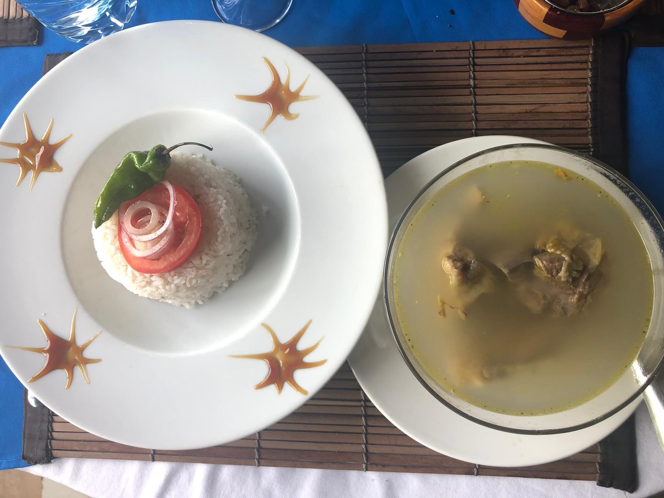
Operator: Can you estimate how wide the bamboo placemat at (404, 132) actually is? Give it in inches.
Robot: 19.4 inches.
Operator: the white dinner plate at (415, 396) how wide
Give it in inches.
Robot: 7.7 inches.
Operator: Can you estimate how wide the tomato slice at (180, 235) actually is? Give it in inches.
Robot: 2.3 inches.
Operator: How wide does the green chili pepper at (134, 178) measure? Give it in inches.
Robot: 1.0 inches.
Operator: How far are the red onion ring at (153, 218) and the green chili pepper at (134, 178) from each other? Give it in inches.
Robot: 1.2 inches.
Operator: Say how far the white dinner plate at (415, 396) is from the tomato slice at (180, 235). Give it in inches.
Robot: 7.5 inches.
